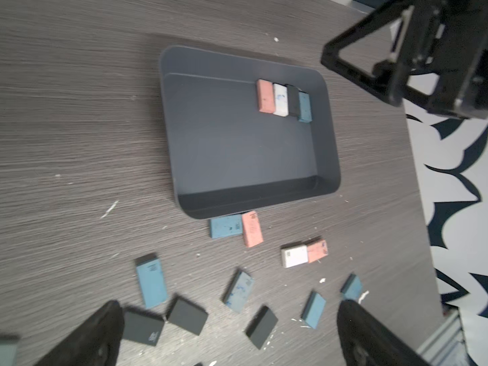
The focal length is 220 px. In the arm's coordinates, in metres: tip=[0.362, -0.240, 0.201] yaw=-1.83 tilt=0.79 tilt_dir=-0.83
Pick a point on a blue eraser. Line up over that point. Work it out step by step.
Blue eraser: pixel (312, 311)
Where the gripper would land: (151, 262)
Gap right in the picture ~ 0.247 m
Gap up in the picture ~ -0.086 m
Picture right, in the arm's axes = (cos(yaw), sin(yaw)) = (cos(-1.83), sin(-1.83)) = (-0.256, -0.967)
Picture up, in the arm's axes = (-sin(yaw), cos(yaw)) = (0.967, -0.256)
Move = gap right * picture right + gap up * picture up = 0.247 * (-0.256, -0.967) + (-0.086) * (0.967, -0.256) = (-0.146, -0.217) m
New position = tip + move = (0.362, -0.240) + (-0.146, -0.217) = (0.216, -0.457) m
Length of the move = sqrt((-0.146)**2 + (-0.217)**2) = 0.262 m
Lined up already (within 0.02 m)? 0.262 >= 0.02, so no
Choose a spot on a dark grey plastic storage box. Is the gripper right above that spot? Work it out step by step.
Dark grey plastic storage box: pixel (250, 159)
Where the gripper would land: (151, 262)
Gap right in the picture ~ 0.135 m
Gap up in the picture ~ 0.128 m
Picture right, in the arm's axes = (cos(yaw), sin(yaw)) = (cos(-1.83), sin(-1.83)) = (-0.256, -0.967)
Picture up, in the arm's axes = (-sin(yaw), cos(yaw)) = (0.967, -0.256)
Move = gap right * picture right + gap up * picture up = 0.135 * (-0.256, -0.967) + 0.128 * (0.967, -0.256) = (0.089, -0.163) m
New position = tip + move = (0.362, -0.240) + (0.089, -0.163) = (0.451, -0.403) m
Length of the move = sqrt(0.089**2 + (-0.163)**2) = 0.186 m
Lined up (within 0.02 m)? 0.186 >= 0.02, so no
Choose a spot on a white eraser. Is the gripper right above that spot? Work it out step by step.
White eraser: pixel (281, 110)
Where the gripper would land: (151, 262)
Gap right in the picture ~ 0.185 m
Gap up in the picture ~ 0.204 m
Picture right, in the arm's axes = (cos(yaw), sin(yaw)) = (cos(-1.83), sin(-1.83)) = (-0.256, -0.967)
Picture up, in the arm's axes = (-sin(yaw), cos(yaw)) = (0.967, -0.256)
Move = gap right * picture right + gap up * picture up = 0.185 * (-0.256, -0.967) + 0.204 * (0.967, -0.256) = (0.150, -0.231) m
New position = tip + move = (0.362, -0.240) + (0.150, -0.231) = (0.512, -0.471) m
Length of the move = sqrt(0.150**2 + (-0.231)**2) = 0.275 m
Lined up (within 0.02 m)? 0.275 >= 0.02, so no
